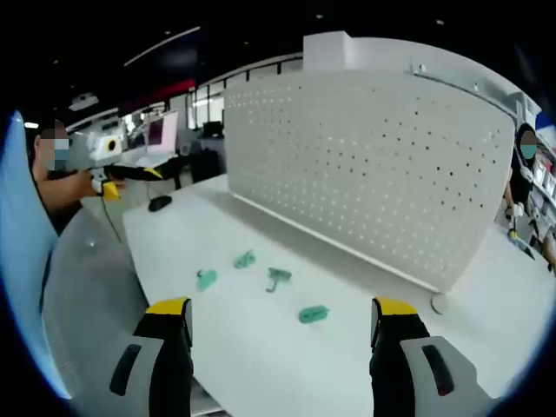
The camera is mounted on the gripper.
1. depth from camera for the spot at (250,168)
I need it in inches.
It's about 20.3 inches away.
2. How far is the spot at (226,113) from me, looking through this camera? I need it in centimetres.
Its depth is about 49.2 centimetres.
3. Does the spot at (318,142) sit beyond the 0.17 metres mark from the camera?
yes
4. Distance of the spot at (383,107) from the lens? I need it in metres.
The spot at (383,107) sits about 0.228 metres away.
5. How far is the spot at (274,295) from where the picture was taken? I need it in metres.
I'd say 0.292 metres.
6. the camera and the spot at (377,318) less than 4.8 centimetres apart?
no
